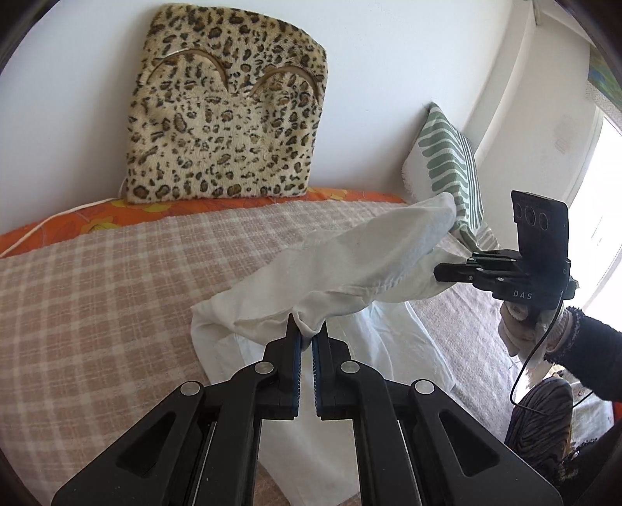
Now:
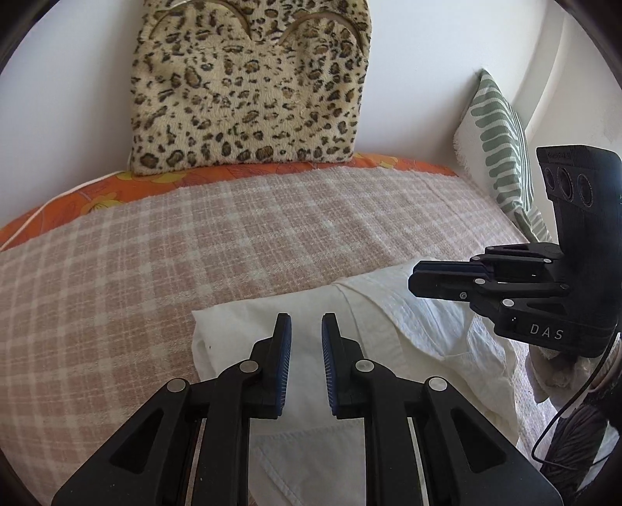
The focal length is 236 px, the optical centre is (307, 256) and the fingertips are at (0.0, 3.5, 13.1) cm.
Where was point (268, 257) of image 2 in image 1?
[240, 271]
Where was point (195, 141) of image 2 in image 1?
[179, 178]
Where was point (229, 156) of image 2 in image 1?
[205, 192]
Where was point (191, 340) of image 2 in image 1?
[189, 327]
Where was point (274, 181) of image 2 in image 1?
[242, 214]
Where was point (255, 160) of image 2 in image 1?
[227, 195]
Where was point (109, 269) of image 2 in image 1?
[116, 277]
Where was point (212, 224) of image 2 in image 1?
[197, 247]
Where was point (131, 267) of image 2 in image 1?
[135, 276]
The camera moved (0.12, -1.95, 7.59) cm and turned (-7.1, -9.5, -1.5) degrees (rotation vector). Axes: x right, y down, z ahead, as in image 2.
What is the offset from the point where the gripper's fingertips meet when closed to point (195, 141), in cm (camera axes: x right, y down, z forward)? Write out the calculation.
In image 1: (179, 178)
Lens distortion: too large to triangulate
Depth by eye ≈ 25.8 cm
Right of the camera ≈ -14.6 cm
Down from the camera ≈ -15.0 cm
From the fingertips = (right, down, depth) − fingertips = (-14.6, -15.0, 25.8) − (0.0, 3.5, 13.1) = (-14.6, -18.5, 12.7) cm
Between the fingers? no
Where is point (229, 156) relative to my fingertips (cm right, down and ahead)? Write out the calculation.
In image 1: (205, 192)
Lens distortion: too large to triangulate
Depth by eye ≈ 28.9 cm
Right of the camera ≈ -10.7 cm
Down from the camera ≈ -13.6 cm
From the fingertips = (right, down, depth) − fingertips = (-10.7, -13.6, 28.9) − (0.0, 3.5, 13.1) = (-10.7, -17.1, 15.8) cm
Between the fingers? no
